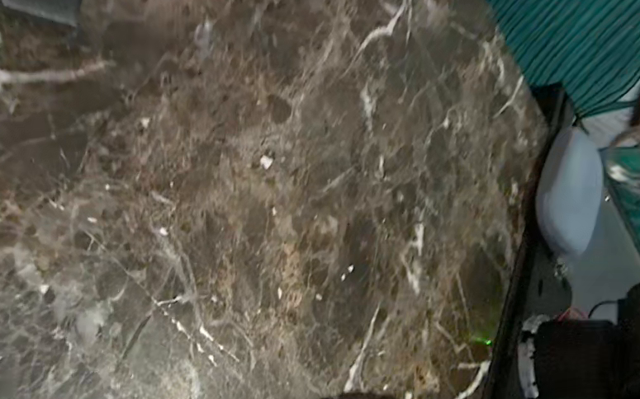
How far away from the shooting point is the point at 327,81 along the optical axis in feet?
1.091

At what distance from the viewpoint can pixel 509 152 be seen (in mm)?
496

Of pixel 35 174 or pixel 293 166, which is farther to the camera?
pixel 293 166

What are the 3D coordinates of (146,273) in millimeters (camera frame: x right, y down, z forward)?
(-70, 26, 240)

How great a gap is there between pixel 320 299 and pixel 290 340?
0.027m

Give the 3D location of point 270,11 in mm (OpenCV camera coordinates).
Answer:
(-28, -101, 306)

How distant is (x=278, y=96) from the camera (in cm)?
30.3

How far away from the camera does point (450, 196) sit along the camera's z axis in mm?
412

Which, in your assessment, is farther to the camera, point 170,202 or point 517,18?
point 517,18

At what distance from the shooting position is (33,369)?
20.7 cm

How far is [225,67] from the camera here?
279 mm

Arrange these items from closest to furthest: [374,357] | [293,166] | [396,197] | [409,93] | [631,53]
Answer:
1. [293,166]
2. [374,357]
3. [396,197]
4. [409,93]
5. [631,53]

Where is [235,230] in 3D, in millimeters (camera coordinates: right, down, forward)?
(-39, 12, 273)

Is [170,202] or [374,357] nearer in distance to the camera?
[170,202]

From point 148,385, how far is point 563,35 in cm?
52.6

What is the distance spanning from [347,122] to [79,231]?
170 mm

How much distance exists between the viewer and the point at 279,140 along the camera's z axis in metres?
0.299

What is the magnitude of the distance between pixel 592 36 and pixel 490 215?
252 mm

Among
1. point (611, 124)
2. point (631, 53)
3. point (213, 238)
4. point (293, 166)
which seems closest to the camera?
point (213, 238)

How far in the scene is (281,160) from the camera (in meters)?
0.299

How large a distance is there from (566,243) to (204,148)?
349 mm

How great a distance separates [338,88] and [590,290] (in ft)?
1.244

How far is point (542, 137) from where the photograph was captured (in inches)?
21.65
